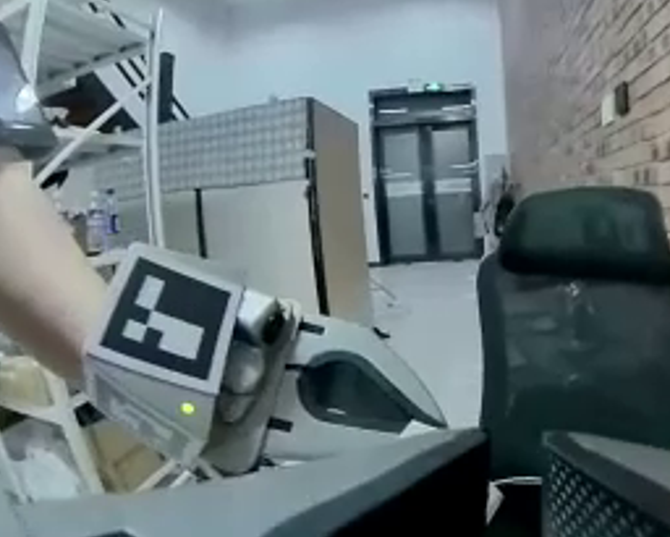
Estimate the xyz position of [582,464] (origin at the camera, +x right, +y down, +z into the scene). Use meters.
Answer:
(0.053, 0.049, 0.076)

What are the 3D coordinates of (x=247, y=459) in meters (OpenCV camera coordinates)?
(-0.050, 0.096, 0.212)

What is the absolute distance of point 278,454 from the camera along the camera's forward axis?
0.216 meters

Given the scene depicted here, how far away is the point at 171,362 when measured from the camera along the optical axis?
0.200 m

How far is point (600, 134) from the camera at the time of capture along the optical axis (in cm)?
98.3

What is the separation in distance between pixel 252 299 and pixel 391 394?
0.332 feet

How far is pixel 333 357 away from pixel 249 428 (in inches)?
2.68

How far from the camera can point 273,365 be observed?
244 mm

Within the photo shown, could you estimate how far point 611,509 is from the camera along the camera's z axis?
63 mm

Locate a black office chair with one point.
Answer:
(590, 307)

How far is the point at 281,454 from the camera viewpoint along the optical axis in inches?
8.50

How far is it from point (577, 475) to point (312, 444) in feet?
0.546

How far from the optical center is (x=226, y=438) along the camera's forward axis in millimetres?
220

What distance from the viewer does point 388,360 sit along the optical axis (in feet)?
0.841
